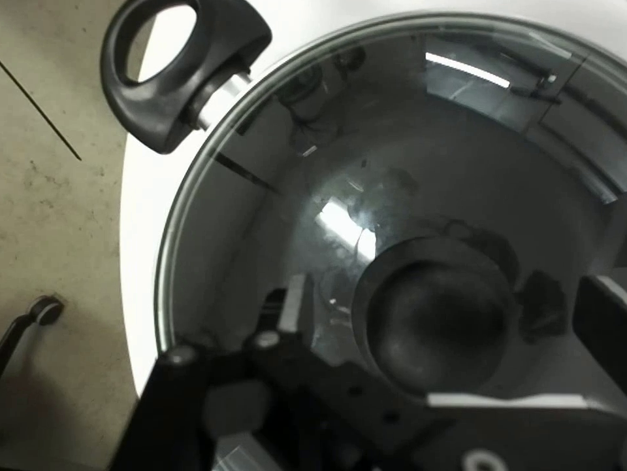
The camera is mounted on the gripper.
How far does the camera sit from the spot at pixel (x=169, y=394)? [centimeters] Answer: 9.7 centimeters
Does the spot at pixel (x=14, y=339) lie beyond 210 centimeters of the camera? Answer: no
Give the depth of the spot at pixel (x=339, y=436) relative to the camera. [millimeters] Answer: 88 millimeters
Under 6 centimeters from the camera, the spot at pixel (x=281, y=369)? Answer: no
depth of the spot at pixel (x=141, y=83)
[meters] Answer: 0.232 meters
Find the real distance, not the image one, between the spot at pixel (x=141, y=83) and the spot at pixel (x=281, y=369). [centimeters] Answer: 17.7 centimeters
